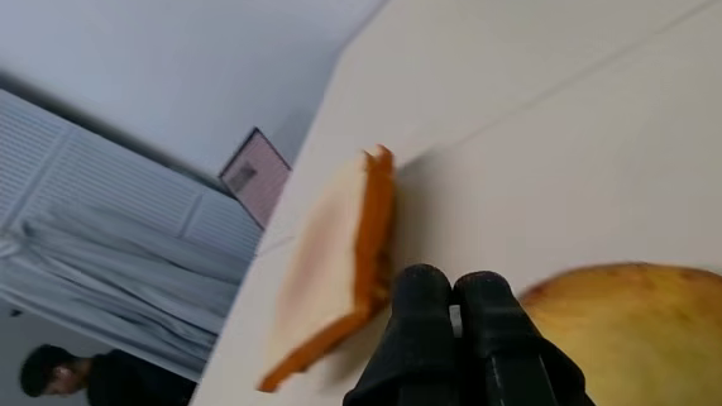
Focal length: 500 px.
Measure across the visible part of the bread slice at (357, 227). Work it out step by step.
True size ≈ 14.1 cm
Opposite edges: (308, 367), (386, 148)
Size in the image = √((386 - 308)² + (367 - 148)²) = 232 px
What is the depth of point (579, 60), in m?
0.234
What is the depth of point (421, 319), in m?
0.073
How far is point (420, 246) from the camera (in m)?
0.285
